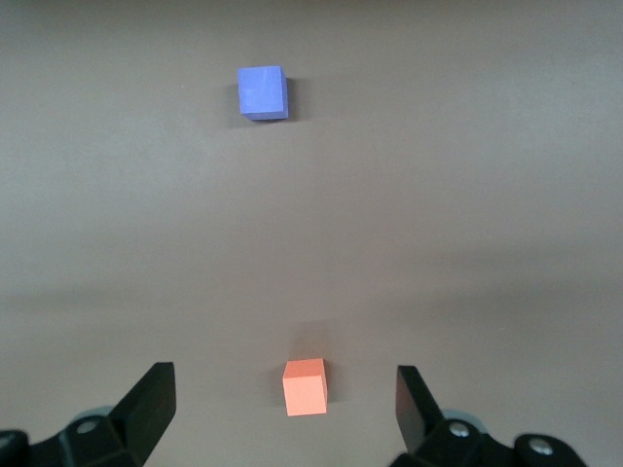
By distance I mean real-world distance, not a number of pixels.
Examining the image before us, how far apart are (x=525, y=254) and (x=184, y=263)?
21.30 inches

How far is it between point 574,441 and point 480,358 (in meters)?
0.219

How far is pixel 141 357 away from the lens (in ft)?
2.109

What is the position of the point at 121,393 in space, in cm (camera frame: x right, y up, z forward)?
(-33.8, -27.8, 65.5)

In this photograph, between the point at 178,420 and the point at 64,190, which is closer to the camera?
the point at 64,190

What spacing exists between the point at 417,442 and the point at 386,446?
2.000 ft

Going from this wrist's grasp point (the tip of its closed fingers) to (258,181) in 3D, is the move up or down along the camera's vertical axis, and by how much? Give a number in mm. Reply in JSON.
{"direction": "up", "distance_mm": 143}

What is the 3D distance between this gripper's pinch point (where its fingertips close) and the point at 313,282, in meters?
0.444

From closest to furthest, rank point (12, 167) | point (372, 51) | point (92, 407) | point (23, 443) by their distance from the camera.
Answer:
point (23, 443), point (372, 51), point (12, 167), point (92, 407)

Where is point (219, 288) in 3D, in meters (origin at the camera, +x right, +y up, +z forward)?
(-0.155, -0.087, 0.617)

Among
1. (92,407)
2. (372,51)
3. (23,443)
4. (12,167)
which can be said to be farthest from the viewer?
(92,407)

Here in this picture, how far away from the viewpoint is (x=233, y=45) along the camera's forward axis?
557 millimetres

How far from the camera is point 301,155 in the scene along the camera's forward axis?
0.577 meters

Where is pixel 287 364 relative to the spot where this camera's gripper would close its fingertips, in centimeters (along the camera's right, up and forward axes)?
(-3.3, -15.5, 46.1)

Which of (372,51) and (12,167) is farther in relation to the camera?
(12,167)

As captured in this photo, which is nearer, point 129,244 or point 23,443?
point 23,443

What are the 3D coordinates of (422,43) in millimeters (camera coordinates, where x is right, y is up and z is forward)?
(158, 279, 544)

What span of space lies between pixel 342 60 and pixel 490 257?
0.376m

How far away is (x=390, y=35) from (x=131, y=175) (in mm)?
449

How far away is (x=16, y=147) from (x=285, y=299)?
0.495 m

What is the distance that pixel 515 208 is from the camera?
0.573 meters

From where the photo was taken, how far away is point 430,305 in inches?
23.75

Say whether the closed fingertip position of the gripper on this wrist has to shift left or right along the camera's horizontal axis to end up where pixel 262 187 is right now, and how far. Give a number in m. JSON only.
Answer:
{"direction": "left", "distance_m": 0.070}

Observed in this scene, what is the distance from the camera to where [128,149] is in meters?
0.589

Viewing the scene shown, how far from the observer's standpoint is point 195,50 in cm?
56.1

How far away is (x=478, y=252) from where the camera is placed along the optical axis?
58.7cm

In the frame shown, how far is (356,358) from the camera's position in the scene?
24.55 inches
